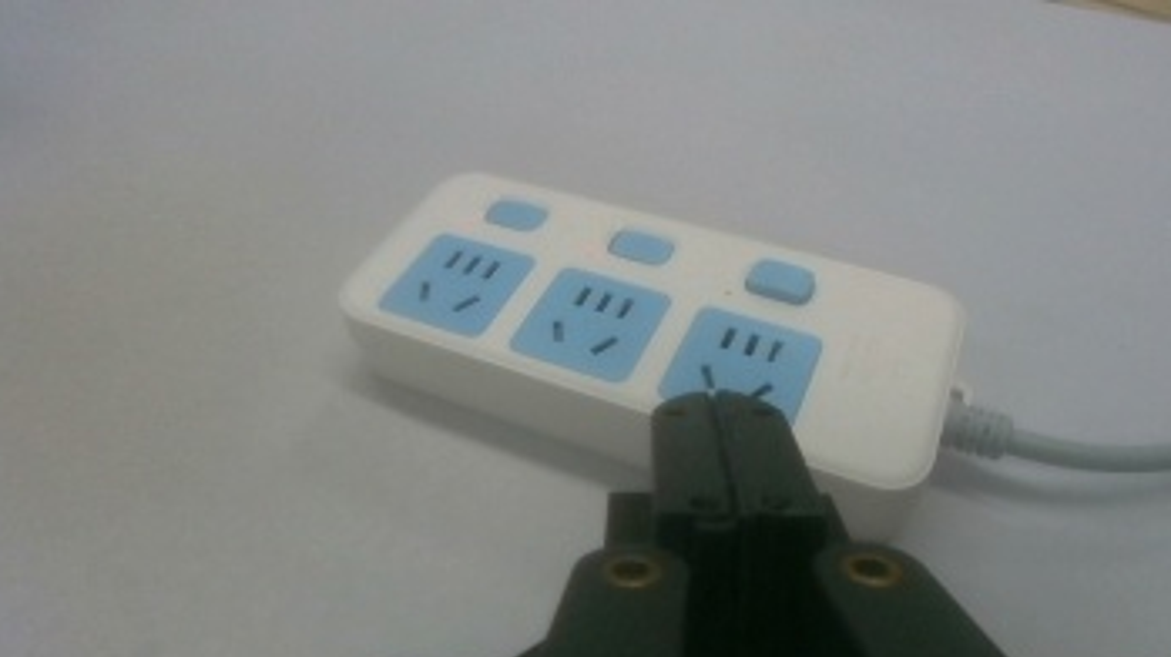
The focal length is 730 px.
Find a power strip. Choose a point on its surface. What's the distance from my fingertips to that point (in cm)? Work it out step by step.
Where the fingertips would meet: pixel (704, 444), depth: about 11.2 cm
Power strip: pixel (562, 310), depth: about 19.8 cm
Ahead = object depth - fingertip depth = 19.8 - 11.2 = 8.6 cm
Right of the fingertips: about -3.2 cm
Down from the fingertips: about -3.1 cm
Distance = sqrt(ahead^2 + right^2 + down^2) = sqrt(8.6^2 + (-3.2)^2 + (-3.1)^2) = 9.7 cm
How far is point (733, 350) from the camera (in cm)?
18.8
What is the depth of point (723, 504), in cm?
8.4
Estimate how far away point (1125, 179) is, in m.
0.27
